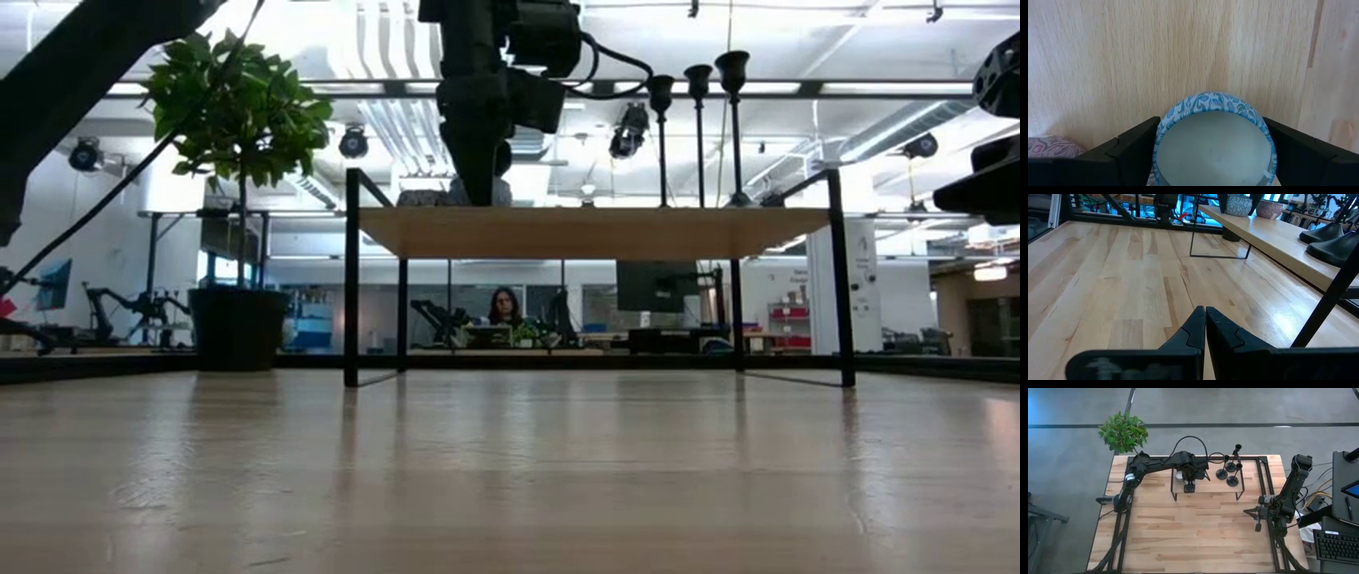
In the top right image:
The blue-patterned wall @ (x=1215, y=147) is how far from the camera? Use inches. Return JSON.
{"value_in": 3.8}
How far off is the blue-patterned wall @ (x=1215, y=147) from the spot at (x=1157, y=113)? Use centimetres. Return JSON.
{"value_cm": 18.8}
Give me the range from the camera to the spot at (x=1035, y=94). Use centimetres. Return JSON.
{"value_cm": 27.3}
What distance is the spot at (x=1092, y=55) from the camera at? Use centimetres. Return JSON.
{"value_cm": 25.4}
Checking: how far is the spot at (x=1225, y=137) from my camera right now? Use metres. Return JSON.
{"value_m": 0.096}
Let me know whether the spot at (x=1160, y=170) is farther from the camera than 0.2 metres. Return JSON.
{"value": false}
